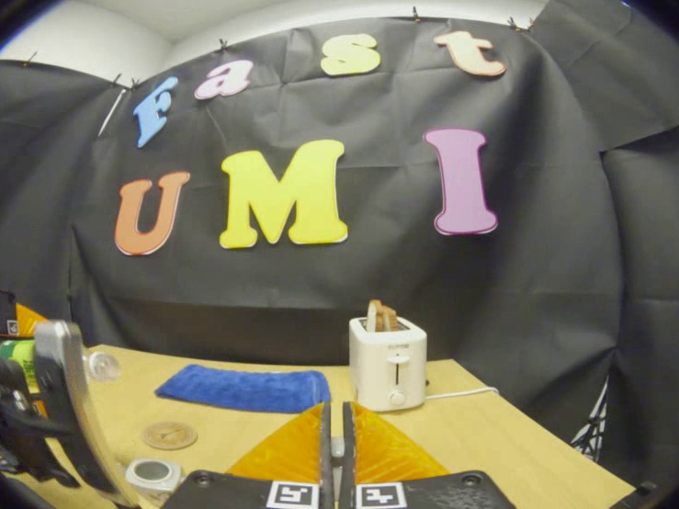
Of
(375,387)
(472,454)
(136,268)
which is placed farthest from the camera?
(136,268)

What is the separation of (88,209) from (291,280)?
35.11 inches

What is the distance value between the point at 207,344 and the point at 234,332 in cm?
10.8

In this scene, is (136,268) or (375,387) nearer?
(375,387)

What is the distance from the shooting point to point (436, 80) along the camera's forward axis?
69.4cm

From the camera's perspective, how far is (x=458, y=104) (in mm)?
679

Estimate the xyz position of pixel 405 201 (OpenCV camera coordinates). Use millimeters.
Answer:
(154, -144, 691)

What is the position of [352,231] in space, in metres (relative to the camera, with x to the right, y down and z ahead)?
(0.031, -0.065, 0.718)

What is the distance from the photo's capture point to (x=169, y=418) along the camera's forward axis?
1.289 ft

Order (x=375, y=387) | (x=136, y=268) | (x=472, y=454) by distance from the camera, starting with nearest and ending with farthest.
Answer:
(x=472, y=454) < (x=375, y=387) < (x=136, y=268)

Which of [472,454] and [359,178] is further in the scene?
[359,178]

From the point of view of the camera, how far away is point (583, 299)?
549mm

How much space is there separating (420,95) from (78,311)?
1.383m

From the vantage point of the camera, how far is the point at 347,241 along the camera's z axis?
718 mm

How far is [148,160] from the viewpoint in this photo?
2.781 feet

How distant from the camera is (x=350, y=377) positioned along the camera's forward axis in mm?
623

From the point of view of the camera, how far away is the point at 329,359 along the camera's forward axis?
72.9 cm

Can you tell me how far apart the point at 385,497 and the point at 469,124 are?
2.716 ft

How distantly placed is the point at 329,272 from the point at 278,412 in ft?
1.253

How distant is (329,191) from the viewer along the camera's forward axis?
73.7 centimetres

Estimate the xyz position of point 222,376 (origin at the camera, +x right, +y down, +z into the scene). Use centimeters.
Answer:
(-27.4, 31.4, 61.6)

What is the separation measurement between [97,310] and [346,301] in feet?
2.985
